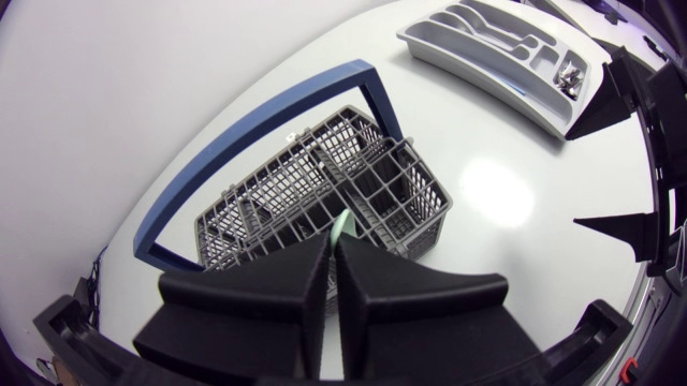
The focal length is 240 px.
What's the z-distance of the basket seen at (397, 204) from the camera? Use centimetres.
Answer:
17.3
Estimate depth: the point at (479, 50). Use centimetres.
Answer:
34.7
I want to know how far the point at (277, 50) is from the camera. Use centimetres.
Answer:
58.5
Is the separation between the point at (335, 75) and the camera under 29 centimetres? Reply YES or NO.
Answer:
YES.
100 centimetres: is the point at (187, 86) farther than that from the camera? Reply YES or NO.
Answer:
NO.
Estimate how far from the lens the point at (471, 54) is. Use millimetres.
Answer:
368
